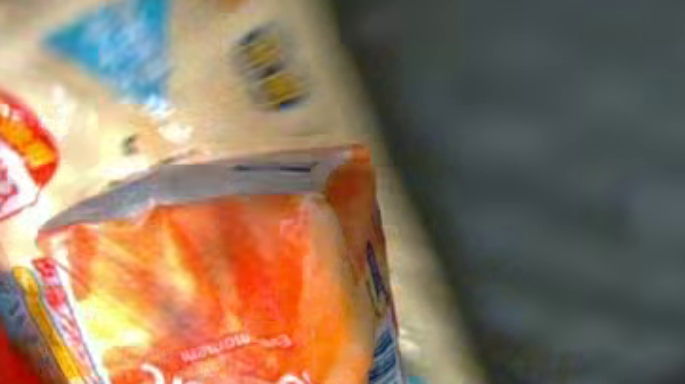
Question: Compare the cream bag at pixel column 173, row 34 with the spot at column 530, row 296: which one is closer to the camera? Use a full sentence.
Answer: Comparing how far the cream bag at pixel column 173, row 34 and the spot at column 530, row 296 are from the camera, the nearer is the cream bag at pixel column 173, row 34.

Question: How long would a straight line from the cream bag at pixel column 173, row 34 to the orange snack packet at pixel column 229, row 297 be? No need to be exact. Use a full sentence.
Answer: The distance separating the cream bag at pixel column 173, row 34 and the orange snack packet at pixel column 229, row 297 is roughly 7 cm.

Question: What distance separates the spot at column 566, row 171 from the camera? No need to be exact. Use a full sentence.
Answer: The spot at column 566, row 171 appears at a camera distance of 20 cm.

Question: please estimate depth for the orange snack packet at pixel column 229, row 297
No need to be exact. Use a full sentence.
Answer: The z-distance from the camera to the orange snack packet at pixel column 229, row 297 is 10 cm.

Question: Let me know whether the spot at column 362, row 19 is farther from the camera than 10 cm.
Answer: Yep

